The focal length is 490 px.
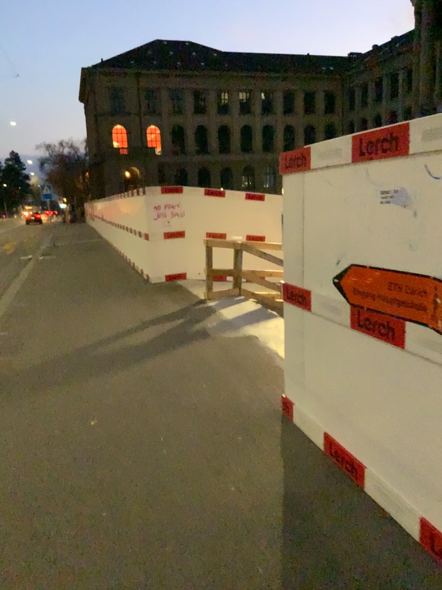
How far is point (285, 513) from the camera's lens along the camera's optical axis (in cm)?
278

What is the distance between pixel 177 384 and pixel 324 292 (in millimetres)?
2038

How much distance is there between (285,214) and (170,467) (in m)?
1.96

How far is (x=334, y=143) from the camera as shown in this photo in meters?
2.95

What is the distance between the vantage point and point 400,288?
247cm

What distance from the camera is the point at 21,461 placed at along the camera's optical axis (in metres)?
3.53

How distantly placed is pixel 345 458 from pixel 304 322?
3.22 feet

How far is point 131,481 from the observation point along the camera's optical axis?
3.18 meters

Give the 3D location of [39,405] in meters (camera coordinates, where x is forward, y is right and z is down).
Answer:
(4.52, -1.67, 1.08)

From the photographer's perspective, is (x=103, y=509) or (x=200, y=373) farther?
(x=200, y=373)

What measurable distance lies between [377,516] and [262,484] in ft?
2.36

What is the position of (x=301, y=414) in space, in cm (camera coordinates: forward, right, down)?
(370, 61, 95)

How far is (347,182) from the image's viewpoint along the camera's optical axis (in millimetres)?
2875

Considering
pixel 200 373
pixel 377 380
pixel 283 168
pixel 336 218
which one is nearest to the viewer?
pixel 377 380

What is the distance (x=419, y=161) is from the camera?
90.8 inches

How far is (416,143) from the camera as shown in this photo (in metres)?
2.29

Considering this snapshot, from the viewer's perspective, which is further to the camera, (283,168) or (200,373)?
(200,373)

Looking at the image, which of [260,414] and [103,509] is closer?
[103,509]

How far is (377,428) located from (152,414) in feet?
6.61

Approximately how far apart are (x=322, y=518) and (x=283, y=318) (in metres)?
1.56

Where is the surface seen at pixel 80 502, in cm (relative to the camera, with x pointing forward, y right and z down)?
(298, -85, 130)

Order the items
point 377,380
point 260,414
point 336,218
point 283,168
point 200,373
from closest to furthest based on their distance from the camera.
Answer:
1. point 377,380
2. point 336,218
3. point 283,168
4. point 260,414
5. point 200,373

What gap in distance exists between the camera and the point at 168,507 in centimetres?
290
